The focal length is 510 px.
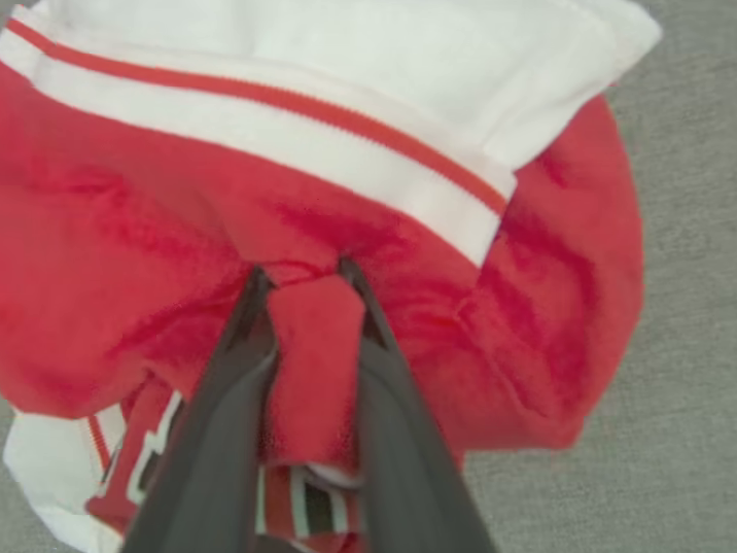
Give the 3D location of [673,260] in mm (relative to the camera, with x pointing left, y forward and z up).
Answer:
(-89, 162, 5)

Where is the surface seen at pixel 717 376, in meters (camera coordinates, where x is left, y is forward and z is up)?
(-0.102, 0.166, -0.029)

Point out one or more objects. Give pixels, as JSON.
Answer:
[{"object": "garment", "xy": [92, 229]}]

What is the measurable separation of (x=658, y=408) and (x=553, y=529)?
50 mm

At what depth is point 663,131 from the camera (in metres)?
0.159

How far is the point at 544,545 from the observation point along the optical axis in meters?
0.174

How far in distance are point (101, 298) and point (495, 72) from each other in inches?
4.17

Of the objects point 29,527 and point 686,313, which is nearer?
point 686,313

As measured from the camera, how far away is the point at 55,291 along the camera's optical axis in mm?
121

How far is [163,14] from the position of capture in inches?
3.98

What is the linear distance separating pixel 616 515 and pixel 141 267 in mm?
162

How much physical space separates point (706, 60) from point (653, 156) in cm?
3.2

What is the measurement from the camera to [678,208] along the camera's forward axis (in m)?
0.161

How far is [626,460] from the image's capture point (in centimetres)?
16.9

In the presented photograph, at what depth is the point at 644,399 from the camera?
0.167 metres

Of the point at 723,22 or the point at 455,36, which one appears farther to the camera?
the point at 723,22

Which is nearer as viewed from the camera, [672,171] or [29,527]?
[672,171]

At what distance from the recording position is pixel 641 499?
17.1cm
